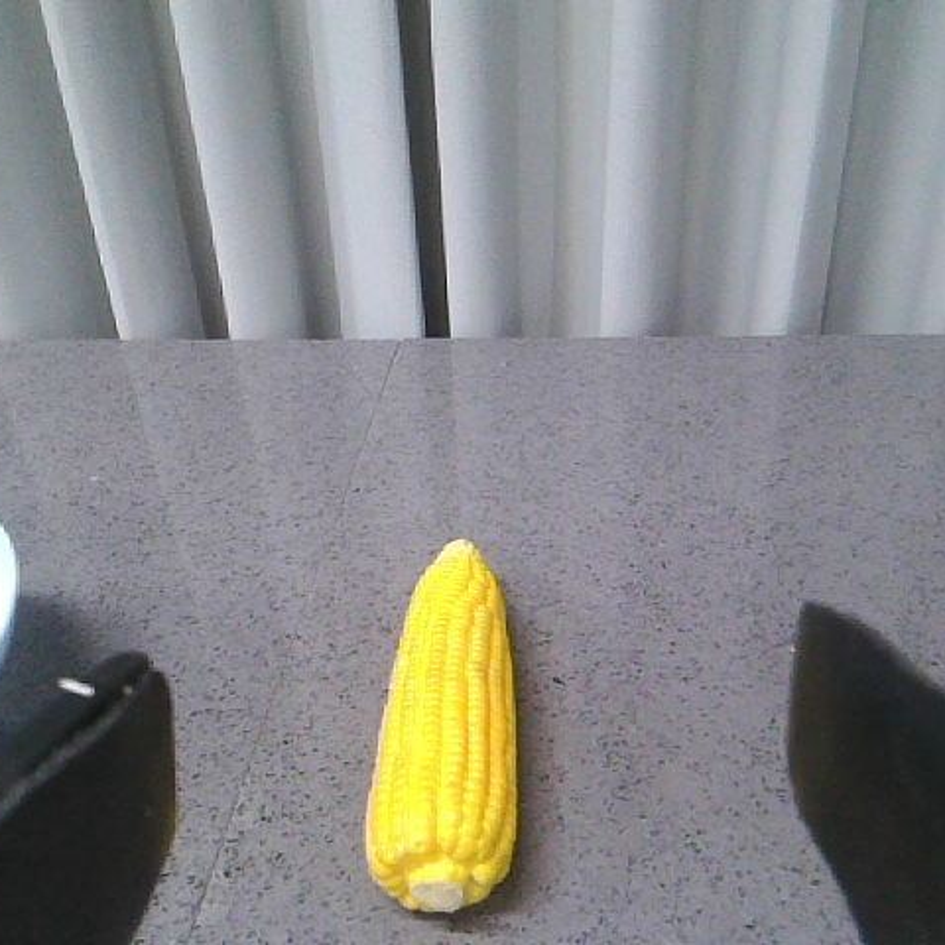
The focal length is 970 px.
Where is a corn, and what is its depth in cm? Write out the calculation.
Position in the image: (445, 729)
Opposite edges: (382, 726), (518, 726)
Apparent size = 518 - 382 = 136 px
Actual size ≈ 5.1 cm
Distance from the camera = focal length * actual size / apparent size = 970 * 5.1 / 136 = 36.4 cm
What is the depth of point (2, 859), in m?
0.079
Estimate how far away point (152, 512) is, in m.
0.550
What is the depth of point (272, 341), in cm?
74.7
